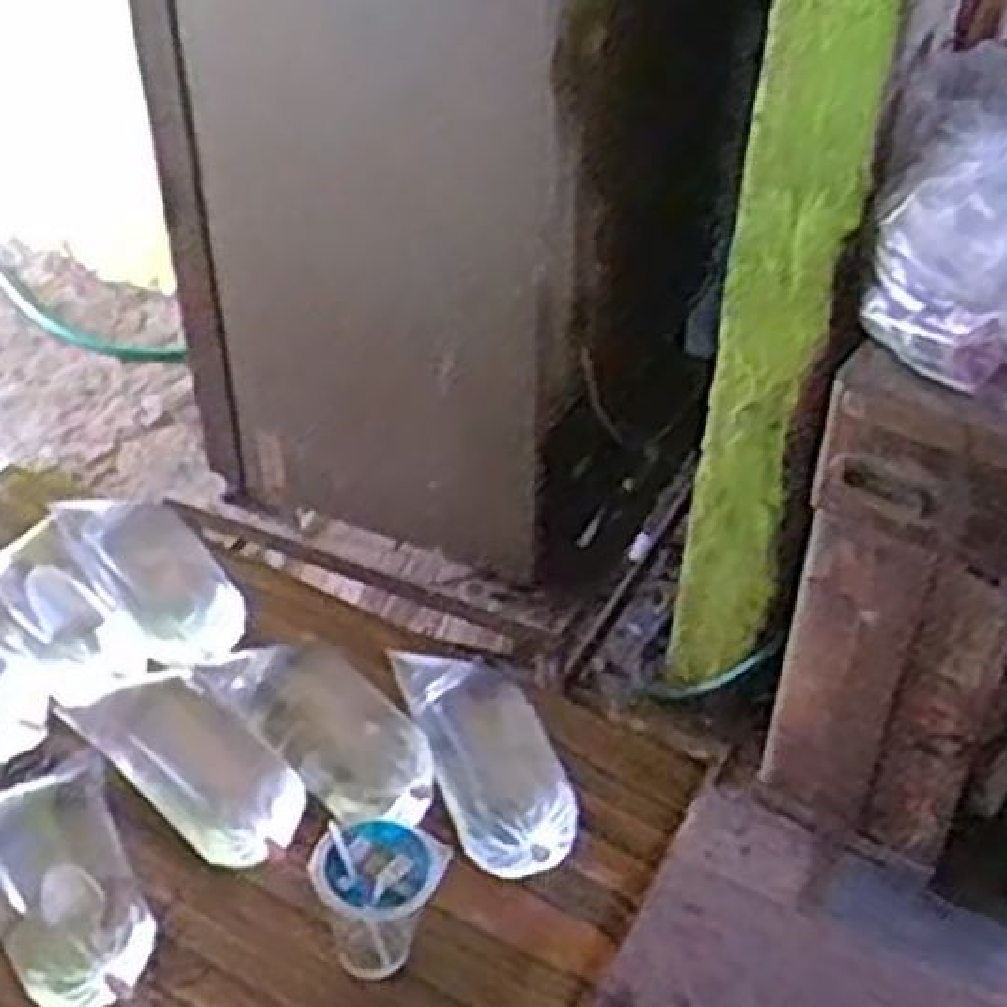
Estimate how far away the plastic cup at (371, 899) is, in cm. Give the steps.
Opposite edges: (379, 819), (379, 981)
Real span ≈ 9.9 cm
Apparent span = 981 − 819 = 162 px
Focal length ≈ 1430 px
Depth = focal length × real span / apparent span = 1430 × 9.9 / 162 = 87.4 cm
